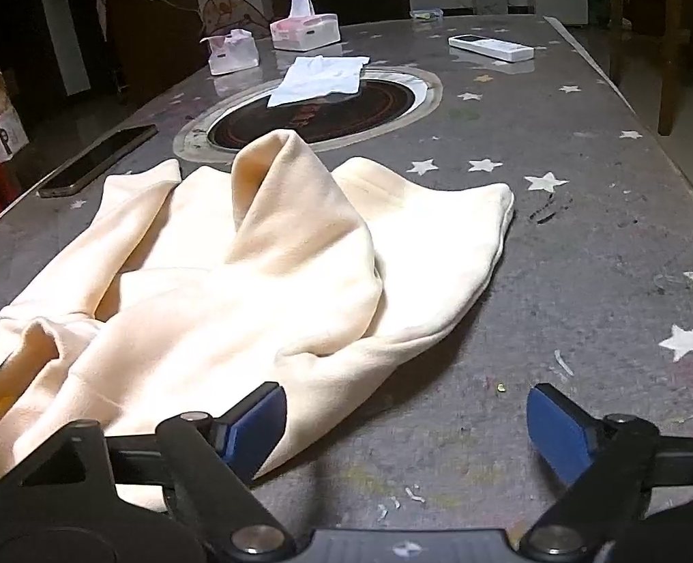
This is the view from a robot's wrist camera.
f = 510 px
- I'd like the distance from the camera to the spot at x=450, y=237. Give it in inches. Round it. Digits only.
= 11
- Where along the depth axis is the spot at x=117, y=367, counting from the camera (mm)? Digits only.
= 195
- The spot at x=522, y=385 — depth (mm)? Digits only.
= 197
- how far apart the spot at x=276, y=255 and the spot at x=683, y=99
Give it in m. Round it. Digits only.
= 2.81
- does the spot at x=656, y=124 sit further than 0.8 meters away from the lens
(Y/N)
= Y
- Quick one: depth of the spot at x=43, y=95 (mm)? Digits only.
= 4017
